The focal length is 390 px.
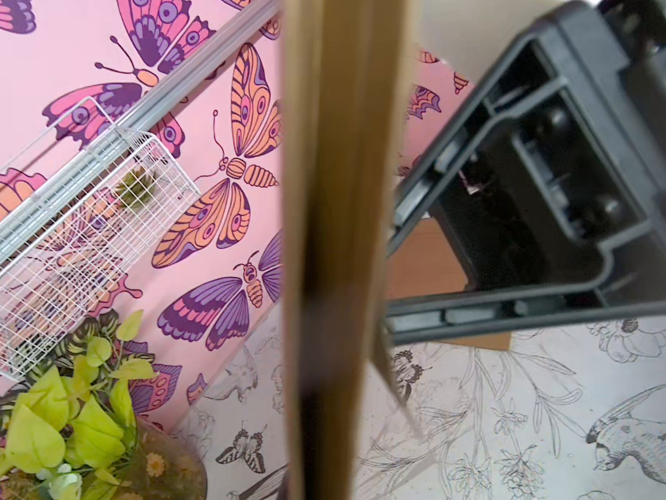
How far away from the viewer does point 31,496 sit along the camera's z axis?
41.2 centimetres

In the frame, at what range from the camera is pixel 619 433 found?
43.2 cm

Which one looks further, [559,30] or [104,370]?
[104,370]

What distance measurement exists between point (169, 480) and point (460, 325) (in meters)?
0.561

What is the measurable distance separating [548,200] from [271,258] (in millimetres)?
695

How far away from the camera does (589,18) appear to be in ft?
0.315

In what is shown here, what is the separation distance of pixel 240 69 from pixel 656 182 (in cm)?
65.8

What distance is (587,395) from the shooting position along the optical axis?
0.466 meters

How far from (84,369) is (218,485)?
259mm

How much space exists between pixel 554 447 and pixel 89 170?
64.5 centimetres

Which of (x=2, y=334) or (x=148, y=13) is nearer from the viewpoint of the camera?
(x=2, y=334)

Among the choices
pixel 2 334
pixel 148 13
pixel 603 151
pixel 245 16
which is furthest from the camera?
pixel 245 16

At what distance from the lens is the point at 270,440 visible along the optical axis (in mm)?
583

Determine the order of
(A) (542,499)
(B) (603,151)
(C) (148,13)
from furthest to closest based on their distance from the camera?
(C) (148,13) → (A) (542,499) → (B) (603,151)

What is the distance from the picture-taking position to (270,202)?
0.747 m

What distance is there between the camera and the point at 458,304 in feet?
0.324

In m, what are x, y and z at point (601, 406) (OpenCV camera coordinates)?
(0.302, 0.166, 0.454)

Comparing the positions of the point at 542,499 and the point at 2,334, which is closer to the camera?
the point at 542,499

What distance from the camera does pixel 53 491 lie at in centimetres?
43.6

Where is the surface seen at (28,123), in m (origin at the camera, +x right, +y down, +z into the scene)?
(-0.379, -0.146, 0.476)

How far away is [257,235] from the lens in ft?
2.425

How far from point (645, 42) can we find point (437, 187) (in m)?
0.056

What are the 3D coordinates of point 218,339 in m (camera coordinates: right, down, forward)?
(-0.218, 0.159, 0.724)
